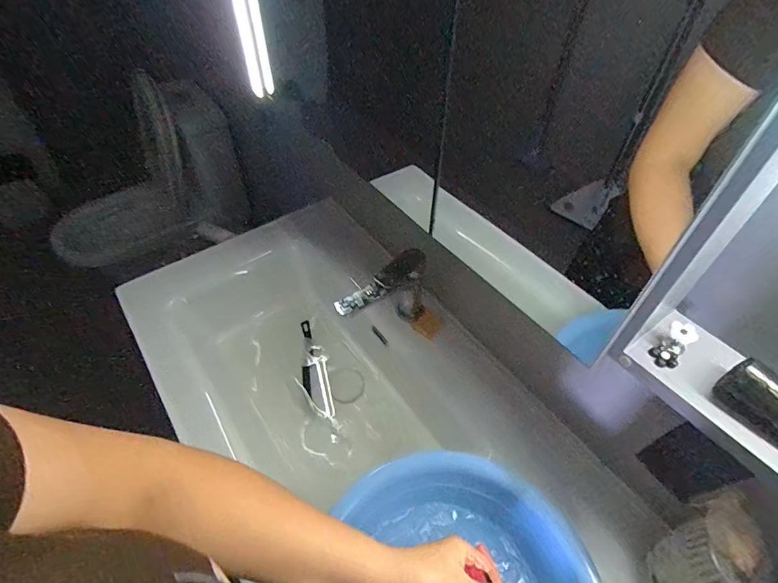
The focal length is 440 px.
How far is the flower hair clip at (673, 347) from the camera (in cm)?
38.6
